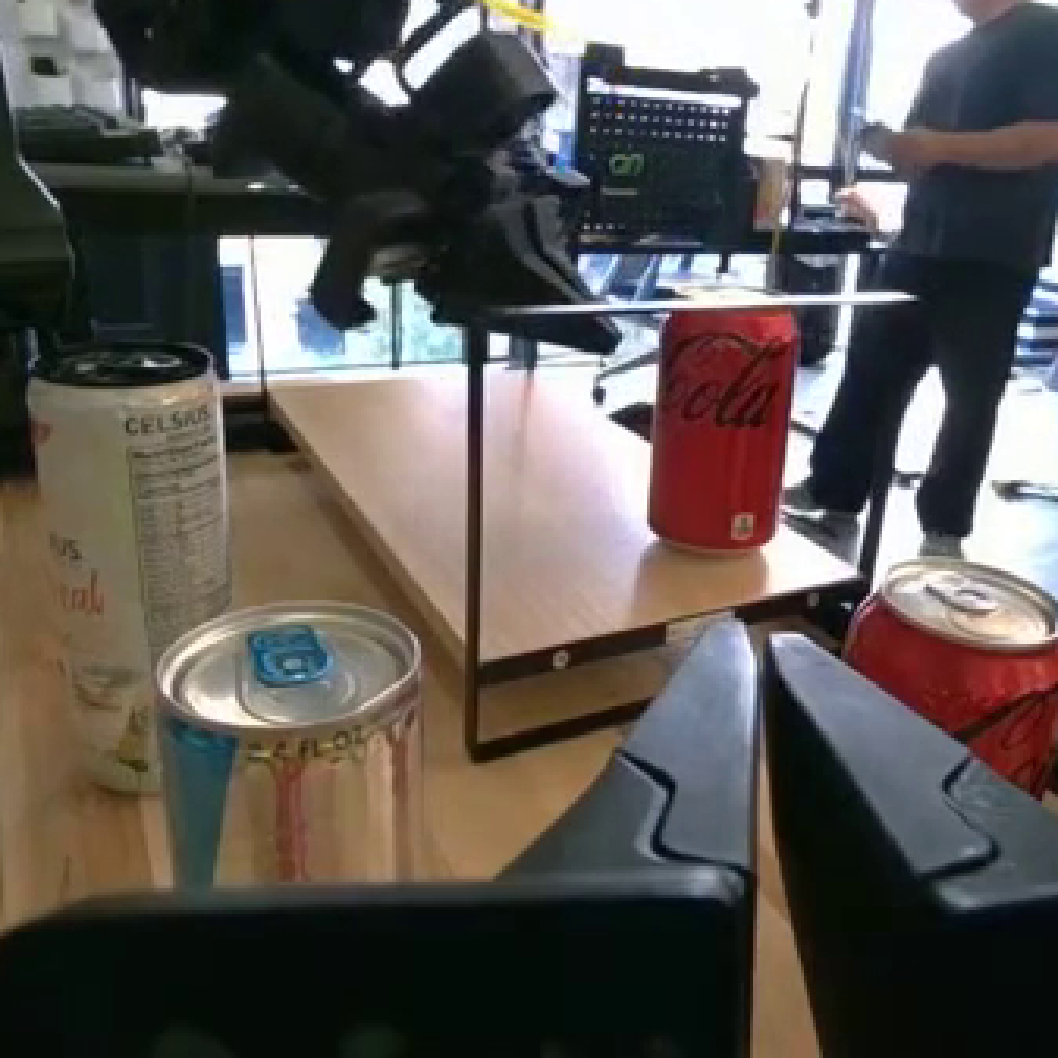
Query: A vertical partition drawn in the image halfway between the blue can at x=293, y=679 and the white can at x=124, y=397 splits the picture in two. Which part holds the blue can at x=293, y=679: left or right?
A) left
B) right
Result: B
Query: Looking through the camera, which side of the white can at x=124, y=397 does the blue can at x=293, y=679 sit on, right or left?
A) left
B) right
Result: B
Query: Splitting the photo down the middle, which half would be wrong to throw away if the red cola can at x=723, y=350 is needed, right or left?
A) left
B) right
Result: B
